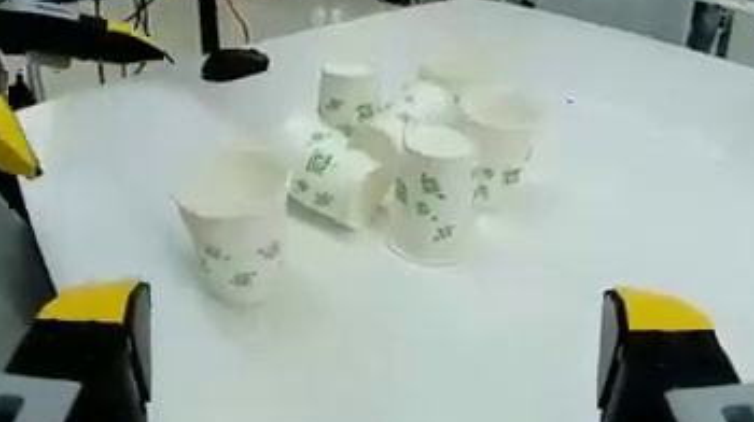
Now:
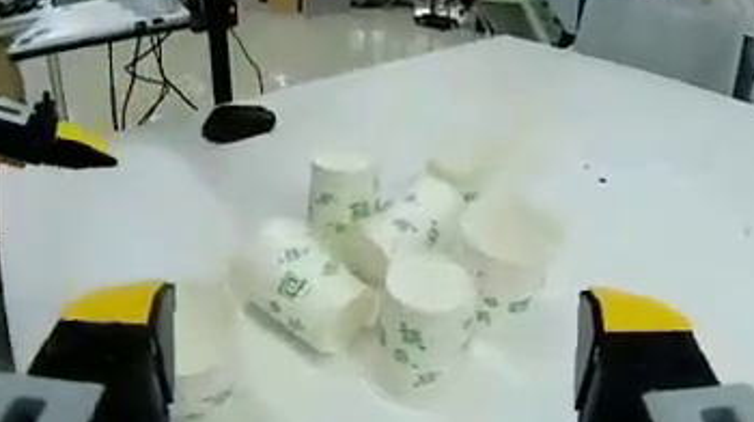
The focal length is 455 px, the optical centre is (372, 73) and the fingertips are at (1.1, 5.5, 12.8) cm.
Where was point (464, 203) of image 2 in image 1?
[455, 101]
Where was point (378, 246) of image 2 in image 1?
[386, 134]
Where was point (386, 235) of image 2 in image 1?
[392, 125]
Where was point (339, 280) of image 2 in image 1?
[359, 157]
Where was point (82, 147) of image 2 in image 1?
[133, 40]
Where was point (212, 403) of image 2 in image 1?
[263, 257]
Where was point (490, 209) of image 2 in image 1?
[480, 97]
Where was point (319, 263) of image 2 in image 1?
[342, 143]
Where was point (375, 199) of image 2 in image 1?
[377, 102]
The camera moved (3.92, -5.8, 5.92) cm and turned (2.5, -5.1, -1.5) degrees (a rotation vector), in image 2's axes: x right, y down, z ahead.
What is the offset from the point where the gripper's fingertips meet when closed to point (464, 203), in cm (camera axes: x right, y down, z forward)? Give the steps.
Same point in image 1: (455, 101)
Lens distortion: too large to triangulate
Estimated depth: about 35.8 cm
Right of the camera: about 7.5 cm
Down from the camera: about 10.7 cm
From the fingertips = (right, down, depth) - fingertips = (7.5, 10.7, 35.8) - (1.1, 5.5, 12.8) = (6.4, 5.2, 23.0) cm
Would the fingertips close on that exact spot? no
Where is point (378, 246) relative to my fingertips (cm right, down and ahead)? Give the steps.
Same point in image 1: (386, 134)
Lens distortion: too large to triangulate
Estimated depth: about 31.4 cm
Right of the camera: about 0.4 cm
Down from the camera: about 12.6 cm
From the fingertips = (right, down, depth) - fingertips = (0.4, 12.6, 31.4) - (1.1, 5.5, 12.8) = (-0.7, 7.1, 18.6) cm
Would the fingertips close on that exact spot? no
